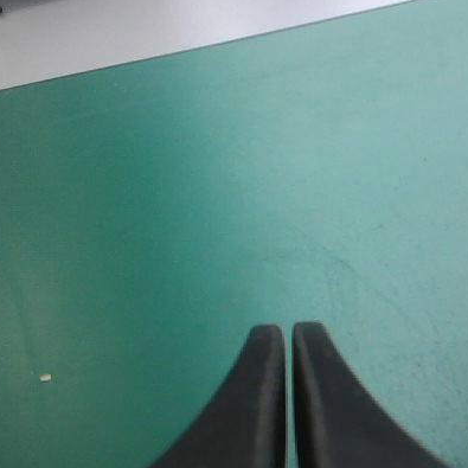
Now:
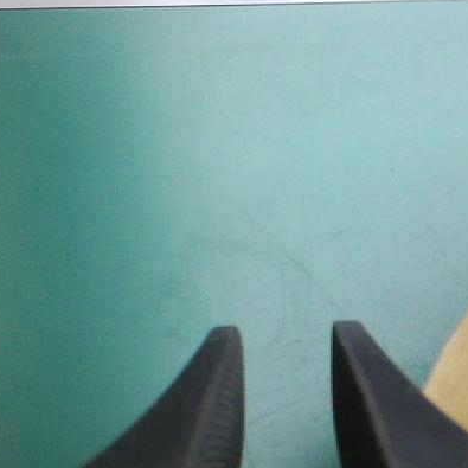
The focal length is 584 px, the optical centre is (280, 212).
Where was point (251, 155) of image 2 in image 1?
[288, 169]
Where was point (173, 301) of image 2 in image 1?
[231, 310]
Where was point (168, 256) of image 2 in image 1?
[222, 271]
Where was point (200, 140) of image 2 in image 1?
[240, 163]
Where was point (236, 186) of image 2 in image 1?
[277, 199]
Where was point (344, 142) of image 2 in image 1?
[373, 143]
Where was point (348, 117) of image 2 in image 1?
[376, 119]
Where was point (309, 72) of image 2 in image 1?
[334, 83]
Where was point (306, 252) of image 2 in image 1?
[347, 251]
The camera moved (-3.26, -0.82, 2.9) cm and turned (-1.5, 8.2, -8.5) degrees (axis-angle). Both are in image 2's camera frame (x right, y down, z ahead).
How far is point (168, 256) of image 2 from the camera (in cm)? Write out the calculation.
In image 1: (222, 271)
Lens distortion: small
Without the rotation = (222, 271) rotated by (1.5, -8.2, 8.5) degrees = (129, 241)
Shift in x = 129 − 168 = -39 px
Pixels from centre = 129 − 280 = -151 px
Depth = (focal length × move right − pixels from centre × move ahead) / shift = (584 × (-3.26) − (-151) × 2.9) / (-39) = (-1903.84 − (-437.9)) / (-39) = -1465.94 / (-39) = 37.6 cm
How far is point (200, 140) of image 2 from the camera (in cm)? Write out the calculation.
In image 1: (240, 163)
Lens distortion: small
Without the rotation = (240, 163) rotated by (1.5, -8.2, 8.5) degrees = (164, 135)
Shift in x = 164 − 200 = -36 px
Pixels from centre = 164 − 280 = -116 px
Depth = (focal length × move right − pixels from centre × move ahead) / shift = (584 × (-3.26) − (-116) × 2.9) / (-36) = (-1903.84 − (-336.4)) / (-36) = -1567.44 / (-36) = 43.5 cm
